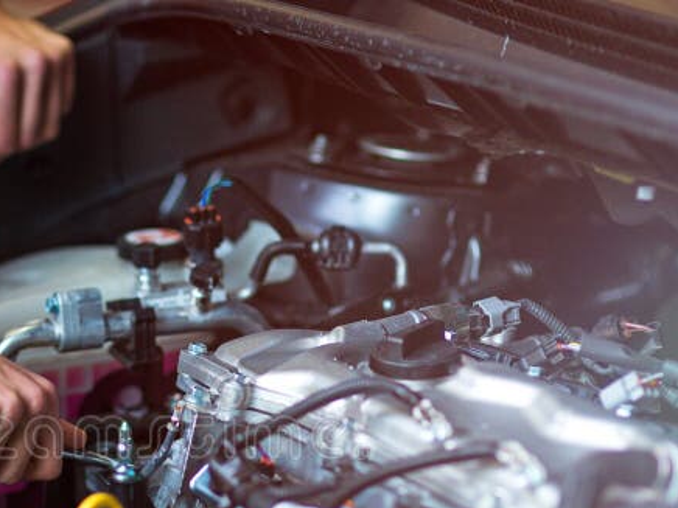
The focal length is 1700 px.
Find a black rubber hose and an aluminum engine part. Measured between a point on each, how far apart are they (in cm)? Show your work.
Black rubber hose: at (372, 477), depth ≈ 92.2 cm
Aluminum engine part: at (401, 432), depth ≈ 97.3 cm
Gap across the image ≈ 3.4 cm
Depth gap = 97.3 - 92.2 = 5.1 cm
Total distance = √(gap across the image² + depth gap²) = √(3.4² + 5.1²) = 6.1 cm
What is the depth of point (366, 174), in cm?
140.3
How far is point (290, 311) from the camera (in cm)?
137.0
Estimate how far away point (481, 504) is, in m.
0.912
